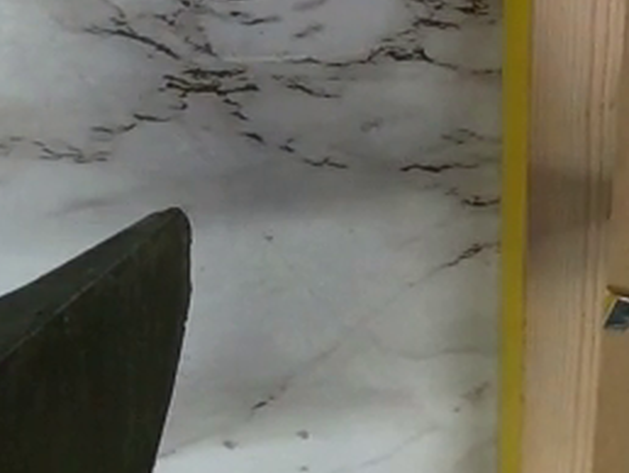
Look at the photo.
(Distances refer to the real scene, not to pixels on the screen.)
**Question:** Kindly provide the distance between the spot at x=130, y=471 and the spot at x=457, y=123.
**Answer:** 3.1 inches

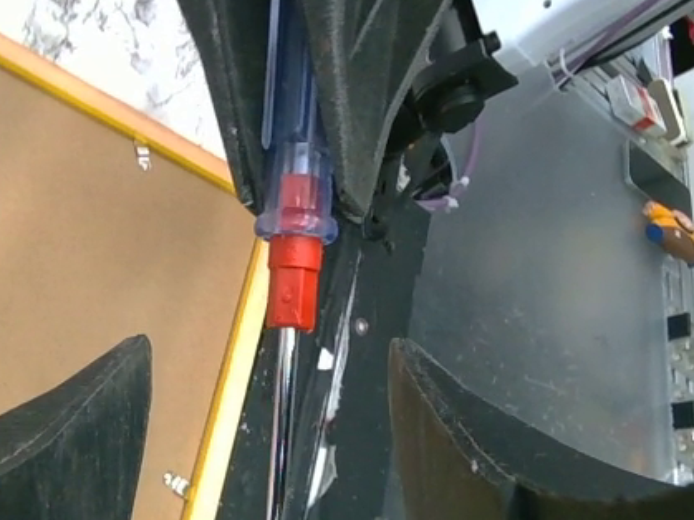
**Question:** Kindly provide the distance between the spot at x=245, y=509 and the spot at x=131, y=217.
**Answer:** 7.6 inches

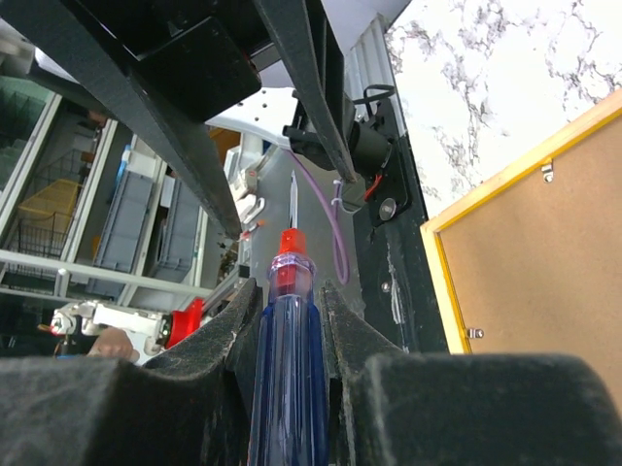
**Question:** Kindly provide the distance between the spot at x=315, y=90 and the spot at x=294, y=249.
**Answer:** 2.5 inches

